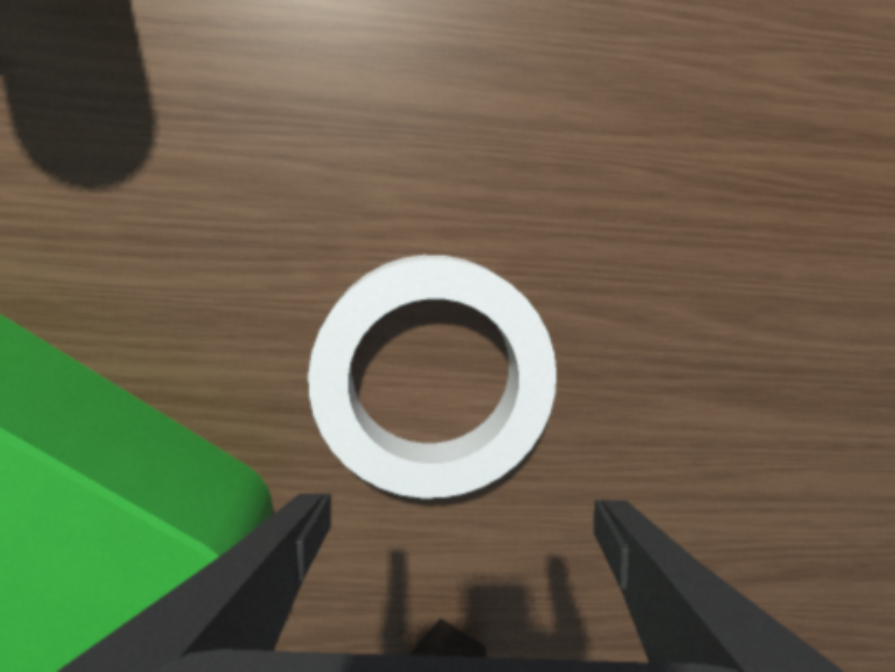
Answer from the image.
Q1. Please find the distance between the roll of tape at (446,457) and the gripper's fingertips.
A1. Distance from the claw tips to the roll of tape is estimated at 12.5 centimeters.

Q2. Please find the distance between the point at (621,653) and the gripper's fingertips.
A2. Distance from the claw tips to the point at (621,653) is estimated at 24.0 centimeters.

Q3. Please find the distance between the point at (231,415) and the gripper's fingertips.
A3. Distance from the claw tips to the point at (231,415) is estimated at 16.8 centimeters.

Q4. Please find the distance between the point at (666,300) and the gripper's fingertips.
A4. Distance from the claw tips to the point at (666,300) is estimated at 18.2 centimeters.

